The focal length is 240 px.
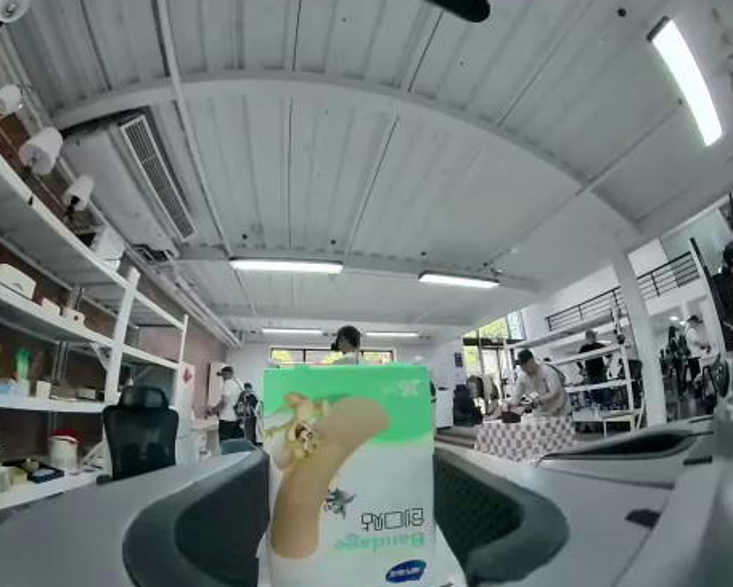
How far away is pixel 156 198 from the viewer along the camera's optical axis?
4.964 feet

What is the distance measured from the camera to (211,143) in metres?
1.54

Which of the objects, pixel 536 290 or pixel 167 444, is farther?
pixel 536 290

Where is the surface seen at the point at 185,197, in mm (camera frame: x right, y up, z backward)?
(-1670, 975, -1918)

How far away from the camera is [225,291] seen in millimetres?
3691

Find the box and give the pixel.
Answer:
[346, 483]

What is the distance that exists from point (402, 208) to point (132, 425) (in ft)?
9.23

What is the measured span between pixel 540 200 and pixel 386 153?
5.438 feet

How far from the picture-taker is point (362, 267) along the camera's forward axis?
9.876ft

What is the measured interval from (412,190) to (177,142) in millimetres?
1985

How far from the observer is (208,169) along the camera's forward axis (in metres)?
1.73

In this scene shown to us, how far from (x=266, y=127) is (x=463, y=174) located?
1.63 m

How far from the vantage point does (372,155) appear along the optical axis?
1.85m

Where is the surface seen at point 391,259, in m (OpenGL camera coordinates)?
(0.326, 0.446, -3.195)

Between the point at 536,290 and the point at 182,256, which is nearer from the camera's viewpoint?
the point at 182,256

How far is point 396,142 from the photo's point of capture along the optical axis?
1756 millimetres

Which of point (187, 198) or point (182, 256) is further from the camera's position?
point (182, 256)

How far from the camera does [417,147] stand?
1.79 m
